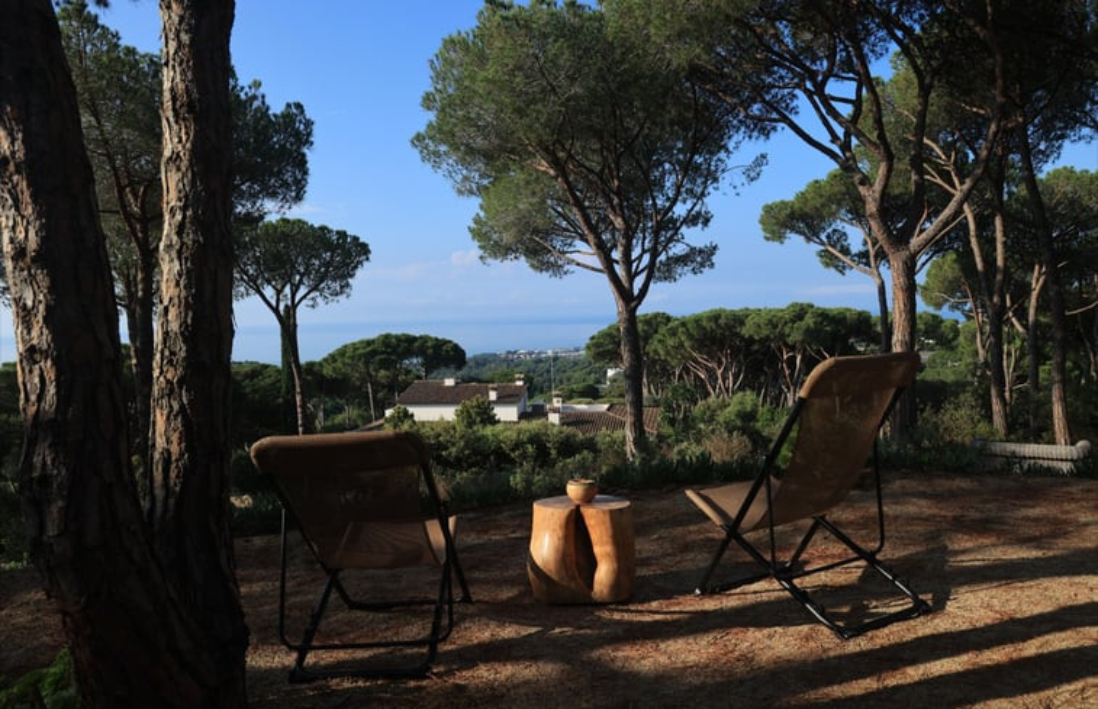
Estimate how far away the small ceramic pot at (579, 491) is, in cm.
289.3
